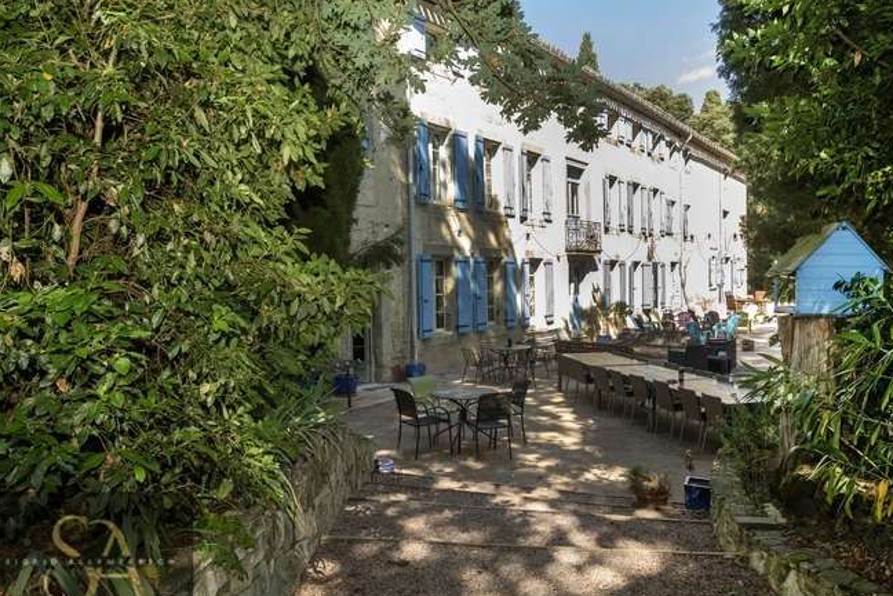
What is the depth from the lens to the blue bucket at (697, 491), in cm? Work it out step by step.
Edge pixels: (697, 475), (697, 511)
Physical size across the view ~ 31.1 cm
Apparent size = 511 - 475 = 36 px
Focal length ~ 710 px
Depth = focal length * physical size / apparent size = 710 * 31.1 / 36 = 613.4 cm
